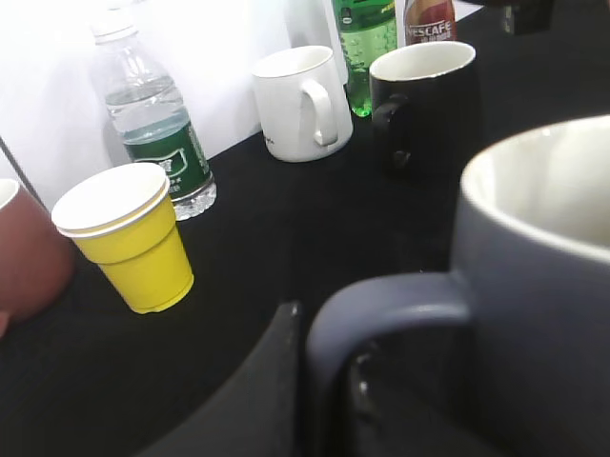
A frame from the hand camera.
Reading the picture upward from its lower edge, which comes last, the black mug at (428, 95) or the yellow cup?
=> the black mug
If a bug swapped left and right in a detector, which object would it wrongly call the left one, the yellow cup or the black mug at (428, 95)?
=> the black mug
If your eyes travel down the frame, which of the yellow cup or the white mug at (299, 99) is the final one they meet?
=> the yellow cup
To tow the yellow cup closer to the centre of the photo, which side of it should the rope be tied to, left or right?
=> right
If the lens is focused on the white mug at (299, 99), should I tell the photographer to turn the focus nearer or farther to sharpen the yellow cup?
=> nearer
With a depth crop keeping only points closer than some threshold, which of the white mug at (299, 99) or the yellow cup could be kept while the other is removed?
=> the yellow cup
